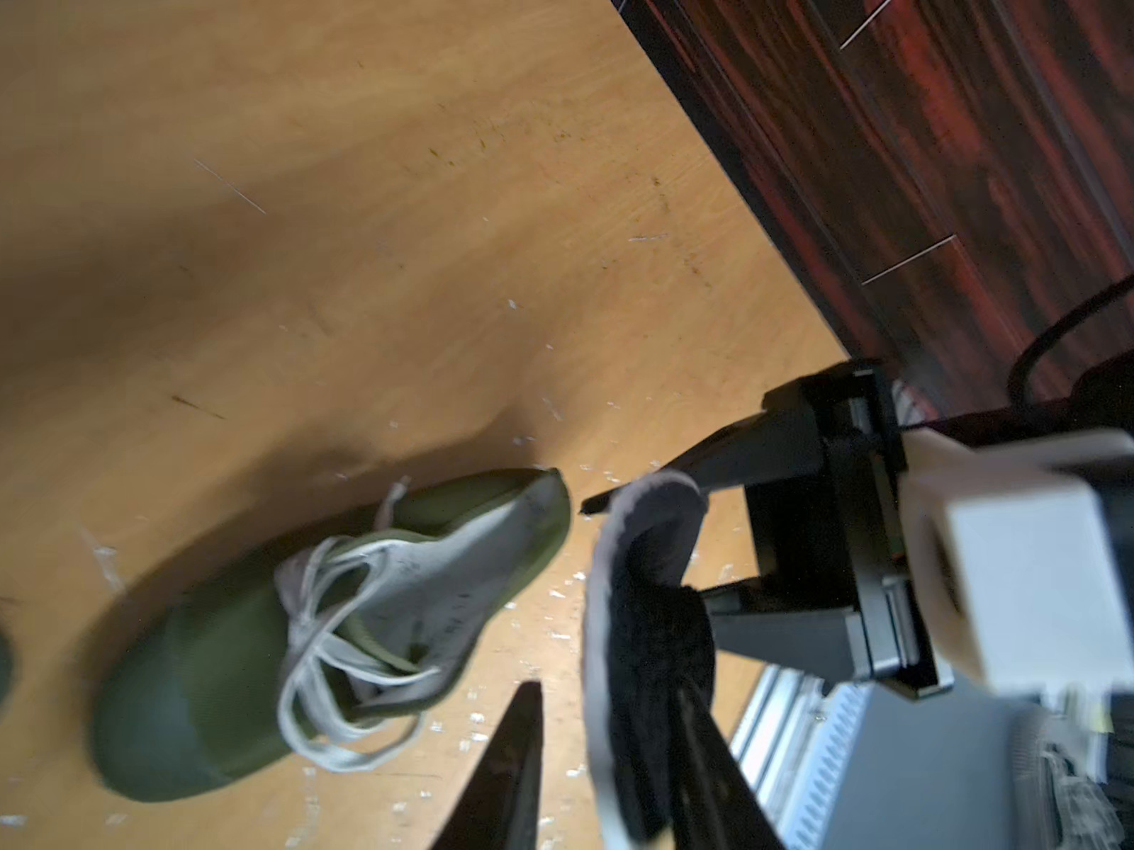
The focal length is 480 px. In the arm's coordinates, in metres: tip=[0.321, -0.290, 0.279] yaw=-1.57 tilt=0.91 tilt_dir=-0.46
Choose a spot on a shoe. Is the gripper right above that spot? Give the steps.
Shoe: pixel (336, 579)
Going straight down, the gripper lands at: (393, 628)
Gap right in the image: about -0.041 m
Gap up in the image: about 0.026 m
Image right, in the arm's axes = (cos(yaw), sin(yaw)) = (cos(-1.57), sin(-1.57)) = (0.001, -1.000)
Image up, in the arm's axes = (-sin(yaw), cos(yaw)) = (1.000, 0.001)
Move = gap right * image right + gap up * image up = -0.041 * (0.001, -1.000) + 0.026 * (1.000, 0.001) = (0.026, 0.041) m
Goal = tip + move = (0.321, -0.290) + (0.026, 0.041) = (0.347, -0.249) m
Length of the move = sqrt(0.026^2 + 0.041^2) = 0.049 m
Lined up (within 0.02 m)? 0.049 >= 0.02, so no
